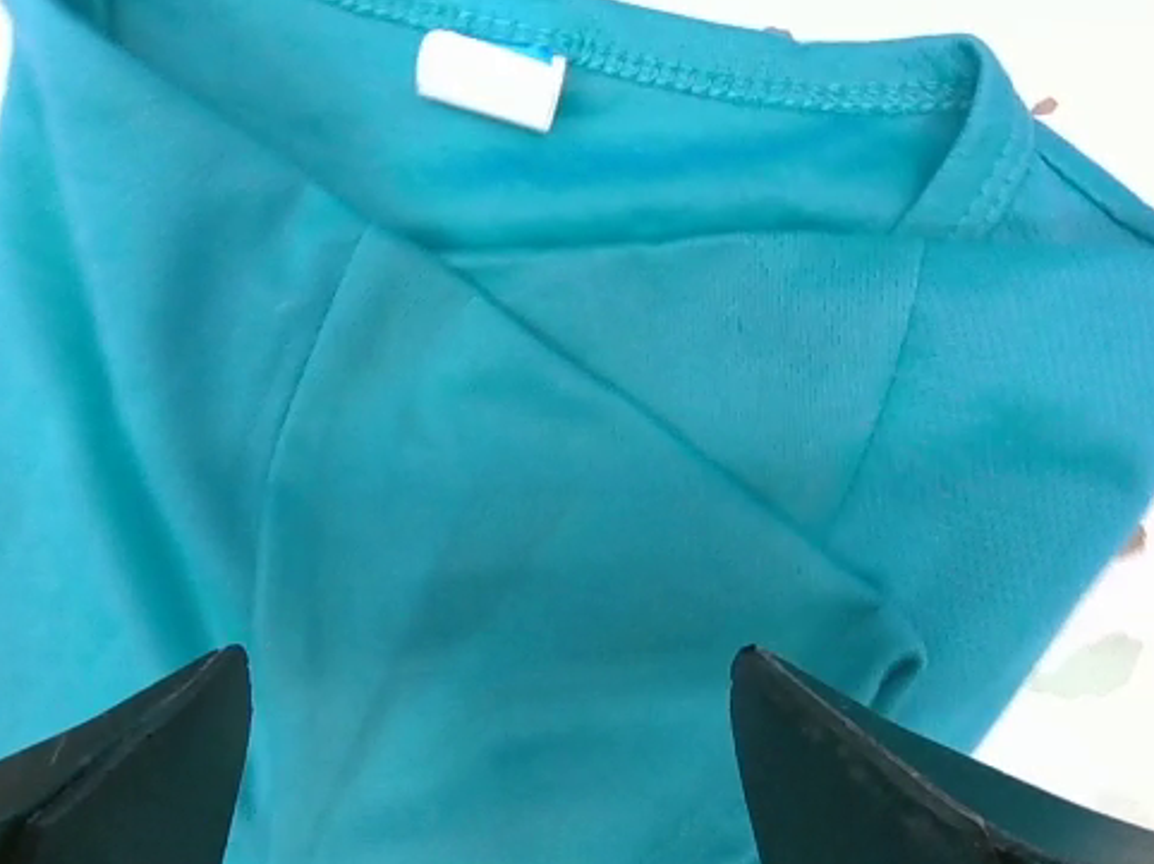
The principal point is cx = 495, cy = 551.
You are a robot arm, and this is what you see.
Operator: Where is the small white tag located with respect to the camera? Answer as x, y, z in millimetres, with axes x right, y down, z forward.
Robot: 3, -88, 176
